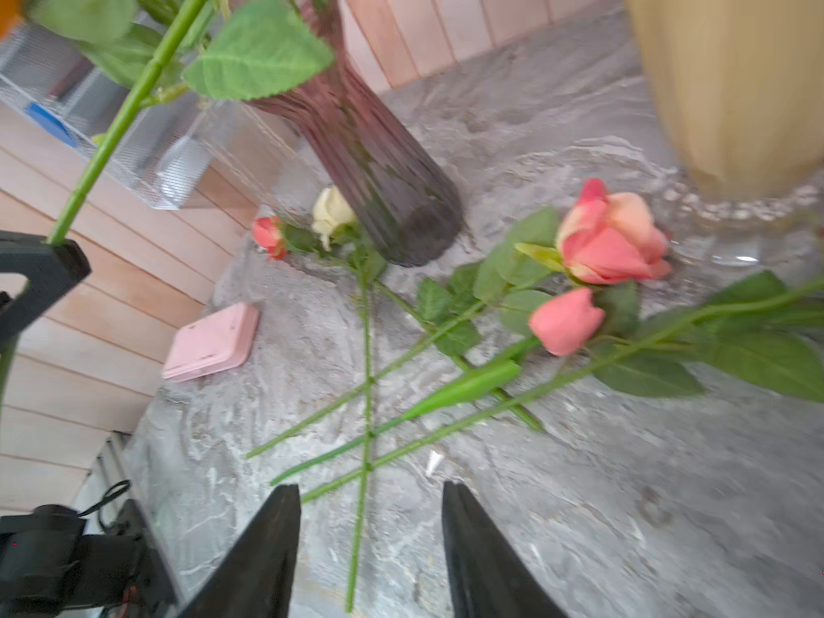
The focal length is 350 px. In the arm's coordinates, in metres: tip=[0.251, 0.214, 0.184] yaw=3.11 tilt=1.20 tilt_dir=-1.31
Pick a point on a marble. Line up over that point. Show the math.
Marble: pixel (707, 507)
Spot straight below the gripper: (548, 547)
Gap right in the picture ≈ 0.083 m
Gap up in the picture ≈ 0.015 m
Picture right, in the arm's axes = (cos(yaw), sin(yaw)) = (cos(3.11), sin(3.11)) = (-1.000, 0.032)
Picture up, in the arm's axes = (-sin(yaw), cos(yaw)) = (-0.032, -1.000)
Move = gap right * picture right + gap up * picture up = 0.083 * (-1.000, 0.032) + 0.015 * (-0.032, -1.000) = (-0.083, -0.012) m
Target = tip + move = (0.251, 0.214) + (-0.083, -0.012) = (0.168, 0.202) m
Distance to move = sqrt((-0.083)^2 + (-0.012)^2) = 0.084 m
Lined up before moving (within 0.02 m)? 0.084 >= 0.02, so no
